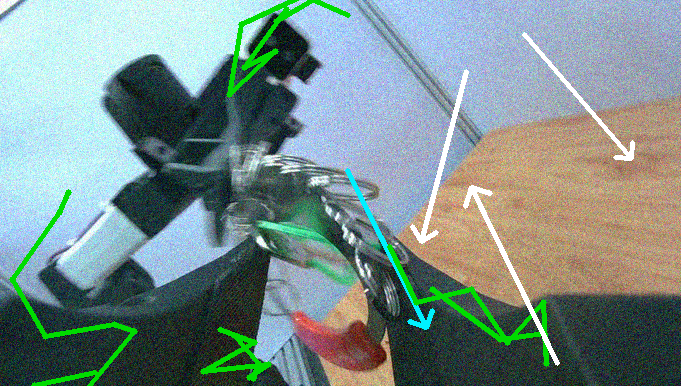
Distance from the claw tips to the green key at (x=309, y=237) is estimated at 32 millimetres.
